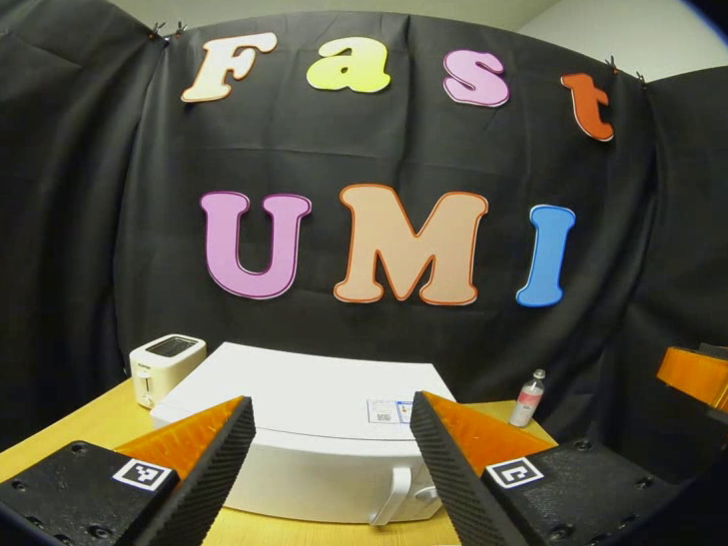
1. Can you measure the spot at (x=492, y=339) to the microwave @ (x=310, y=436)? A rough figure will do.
~564 millimeters
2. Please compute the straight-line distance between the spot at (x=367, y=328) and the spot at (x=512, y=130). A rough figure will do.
~685 millimeters
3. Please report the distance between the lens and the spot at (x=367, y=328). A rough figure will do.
~736 millimeters
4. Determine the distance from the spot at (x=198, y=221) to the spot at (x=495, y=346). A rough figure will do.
~851 millimeters
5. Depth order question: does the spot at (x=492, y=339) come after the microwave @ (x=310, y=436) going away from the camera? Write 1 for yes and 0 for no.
1
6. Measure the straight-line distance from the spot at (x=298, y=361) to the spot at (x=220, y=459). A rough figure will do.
~426 millimeters
